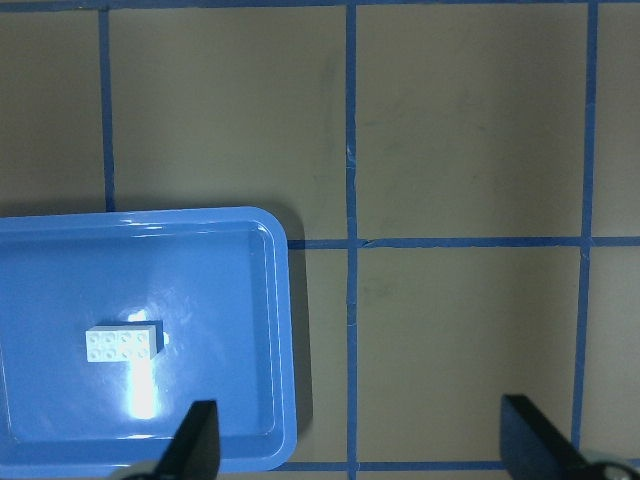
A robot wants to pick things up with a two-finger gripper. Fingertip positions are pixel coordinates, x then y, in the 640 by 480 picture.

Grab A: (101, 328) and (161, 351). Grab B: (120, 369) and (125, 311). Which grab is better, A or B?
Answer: B

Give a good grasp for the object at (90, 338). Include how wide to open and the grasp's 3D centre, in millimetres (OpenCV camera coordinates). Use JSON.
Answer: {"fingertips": [[123, 314], [126, 365]], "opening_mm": 54, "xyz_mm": [-202, 103, 478]}

